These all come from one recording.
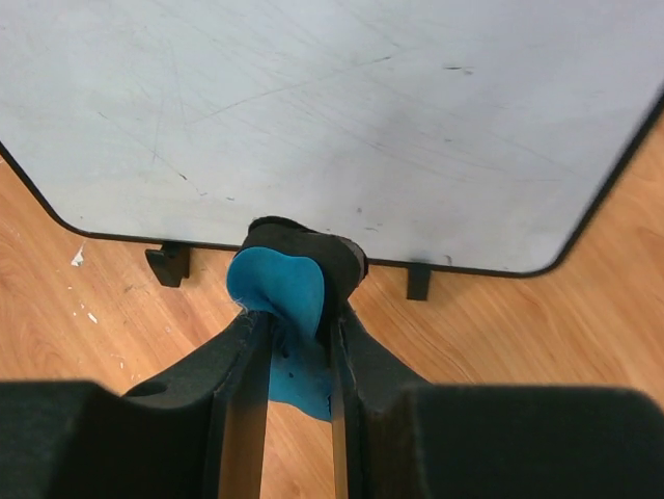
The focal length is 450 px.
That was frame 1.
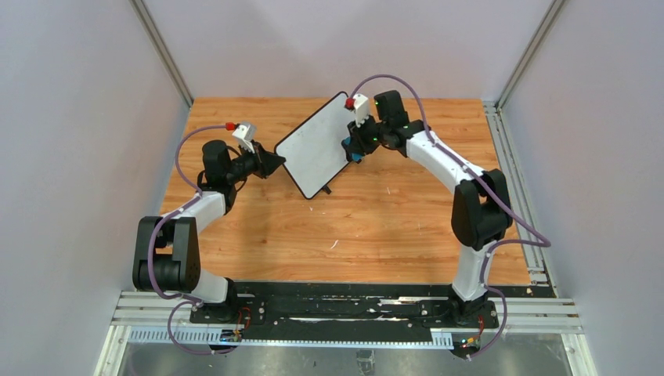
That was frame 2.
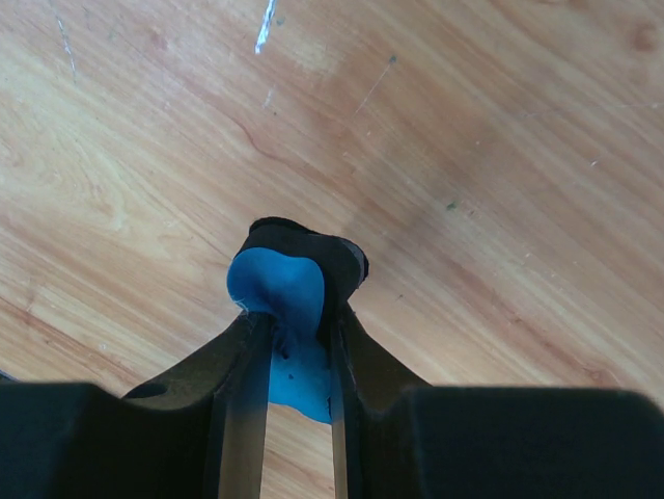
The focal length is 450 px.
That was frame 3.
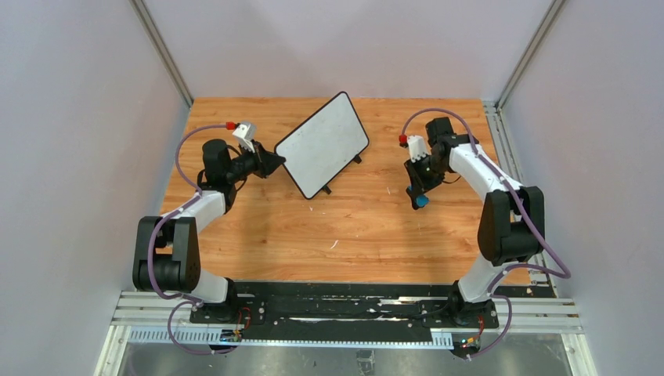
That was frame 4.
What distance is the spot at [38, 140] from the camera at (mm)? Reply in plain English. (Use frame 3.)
The z-distance from the camera to the spot at [38, 140] is 212 millimetres.
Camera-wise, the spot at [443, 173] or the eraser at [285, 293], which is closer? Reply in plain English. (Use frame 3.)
Between the spot at [443, 173] and the eraser at [285, 293], the one that comes first in depth is the eraser at [285, 293].
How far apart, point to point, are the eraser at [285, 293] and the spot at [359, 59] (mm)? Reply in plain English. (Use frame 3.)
Between the eraser at [285, 293] and the spot at [359, 59], the distance is 105 millimetres.
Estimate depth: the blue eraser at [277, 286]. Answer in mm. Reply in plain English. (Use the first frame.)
Relative to the camera, the blue eraser at [277, 286] sits at a depth of 120 millimetres.
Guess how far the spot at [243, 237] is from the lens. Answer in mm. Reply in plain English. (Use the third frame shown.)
The camera sees the spot at [243, 237] at a depth of 223 millimetres.
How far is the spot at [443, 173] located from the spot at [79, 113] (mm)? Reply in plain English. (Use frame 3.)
In the real scene, the spot at [443, 173] and the spot at [79, 113] are separated by 168 millimetres, point to point.
